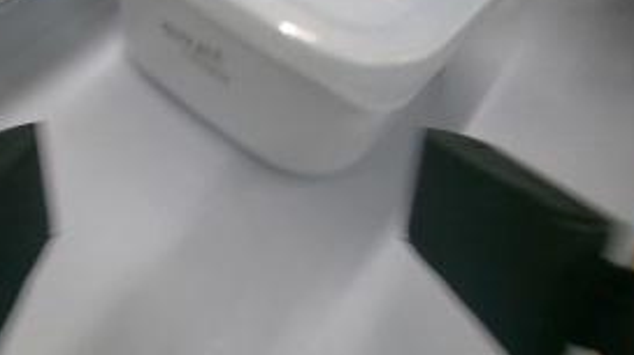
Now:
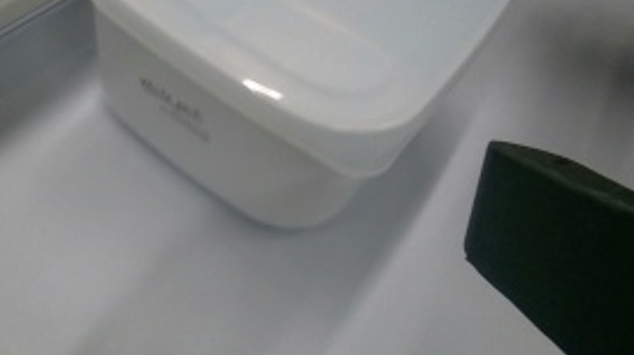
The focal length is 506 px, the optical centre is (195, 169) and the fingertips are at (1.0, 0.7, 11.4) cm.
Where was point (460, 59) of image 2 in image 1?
out of view
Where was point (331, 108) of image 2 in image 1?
[353, 42]
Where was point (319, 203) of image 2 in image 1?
[341, 145]
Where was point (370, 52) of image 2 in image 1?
out of view
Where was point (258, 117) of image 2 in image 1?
[280, 54]
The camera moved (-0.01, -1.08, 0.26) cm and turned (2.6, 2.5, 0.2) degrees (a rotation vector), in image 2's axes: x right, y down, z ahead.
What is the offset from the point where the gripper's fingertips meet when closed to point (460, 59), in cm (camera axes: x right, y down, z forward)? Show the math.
Match in image 1: out of view, so can't triangulate
Depth by eye ~ 14.0 cm
Right of the camera = (x - centre x) * depth / focal length = (460 - 195) * 14.0 / 506 = 7.3 cm
Down from the camera = (y - centre y) * depth / focal length = (59 - 169) * 14.0 / 506 = -3.0 cm
Offset = (right, down, depth) - fingertips = (7.3, -3.0, 14.0) - (1.0, 0.7, 11.4) = (6.3, -3.7, 2.6) cm
Would closing now pinch that exact spot? no
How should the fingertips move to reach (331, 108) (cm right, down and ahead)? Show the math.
Match in image 1: (353, 42)
Lens distortion: small
With the camera's turn undone = (353, 42) rotated by (-2.6, -2.5, -0.2) degrees = (327, 67)
Shift in y = 67 - 108 = -41 px
Pixels from centre = 67 - 169 = -102 px
Depth = (focal length * move down - pixels from centre * move ahead) / shift = (506 * (-1.08) - (-102) * 0.26) / (-41) = (-546.48 - (-26.52)) / (-41) = -519.96 / (-41) = 12.7 cm
Right of the camera = (x - centre x) * depth / focal length = (331 - 195) * 12.7 / 506 = 3.4 cm
Down from the camera = (y - centre y) * depth / focal length = (108 - 169) * 12.7 / 506 = -1.5 cm
Offset = (right, down, depth) - fingertips = (3.4, -1.5, 12.7) - (1.0, 0.7, 11.4) = (2.4, -2.2, 1.3) cm
Would closing now pinch that exact spot? no
